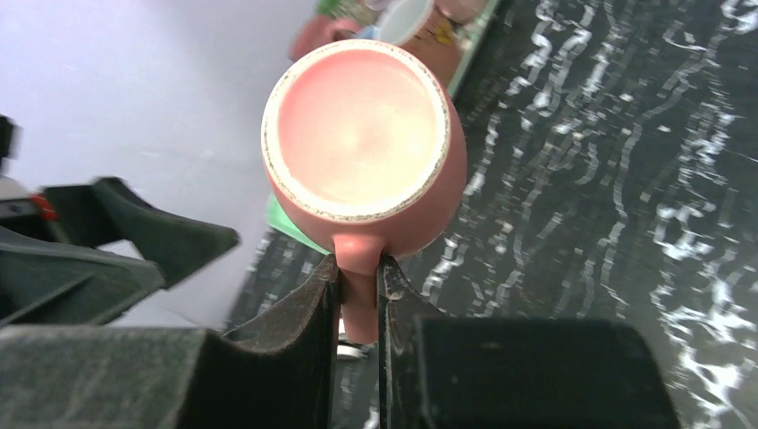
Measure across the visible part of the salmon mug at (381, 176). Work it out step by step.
Actual size: about 6.0 cm
Opposite edges: (293, 222), (463, 134)
Apparent size = sqrt((463 - 293)^2 + (222 - 134)^2) = 191 px
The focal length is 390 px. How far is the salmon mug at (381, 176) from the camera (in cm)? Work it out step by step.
Depth = focal length * actual size / apparent size = 390 * 6.0 / 191 = 12.3 cm
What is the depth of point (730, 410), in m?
0.222
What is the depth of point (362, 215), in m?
0.113
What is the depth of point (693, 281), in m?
0.257
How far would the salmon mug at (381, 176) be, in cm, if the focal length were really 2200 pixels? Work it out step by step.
Depth = focal length * actual size / apparent size = 2200 * 6.0 / 191 = 69.1 cm
